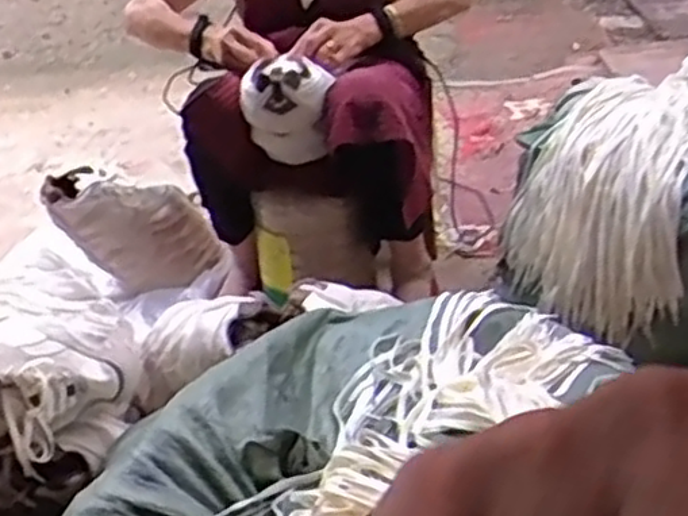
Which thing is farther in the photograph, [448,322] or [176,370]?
[176,370]

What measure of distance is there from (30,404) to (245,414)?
12.13 inches

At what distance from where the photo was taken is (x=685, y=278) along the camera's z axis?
4.115 feet

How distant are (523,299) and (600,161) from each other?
24.7 centimetres

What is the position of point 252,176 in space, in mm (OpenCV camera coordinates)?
(-147, -131, 1429)

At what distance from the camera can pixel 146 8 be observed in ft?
5.375

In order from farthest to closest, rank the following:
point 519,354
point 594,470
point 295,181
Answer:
point 295,181
point 519,354
point 594,470

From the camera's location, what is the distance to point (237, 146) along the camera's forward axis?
1.421 metres

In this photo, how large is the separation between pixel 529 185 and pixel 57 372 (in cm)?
78.3

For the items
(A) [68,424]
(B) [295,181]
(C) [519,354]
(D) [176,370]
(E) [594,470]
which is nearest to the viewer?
(E) [594,470]

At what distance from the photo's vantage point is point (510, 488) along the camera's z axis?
0.127m

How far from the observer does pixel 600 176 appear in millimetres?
1330

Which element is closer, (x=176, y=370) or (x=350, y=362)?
(x=350, y=362)

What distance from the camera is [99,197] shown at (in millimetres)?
1643

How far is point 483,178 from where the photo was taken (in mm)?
2181

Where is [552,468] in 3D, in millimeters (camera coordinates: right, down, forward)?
(30, 30, 128)

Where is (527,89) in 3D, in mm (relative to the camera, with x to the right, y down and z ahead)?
(586, -537, 2814)

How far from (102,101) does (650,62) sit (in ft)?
5.615

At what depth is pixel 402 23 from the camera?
1644 mm

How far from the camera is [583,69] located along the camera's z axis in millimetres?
2766

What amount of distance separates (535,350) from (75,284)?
717 mm

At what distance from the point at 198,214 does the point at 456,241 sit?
55.0 cm

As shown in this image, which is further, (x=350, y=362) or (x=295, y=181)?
(x=295, y=181)
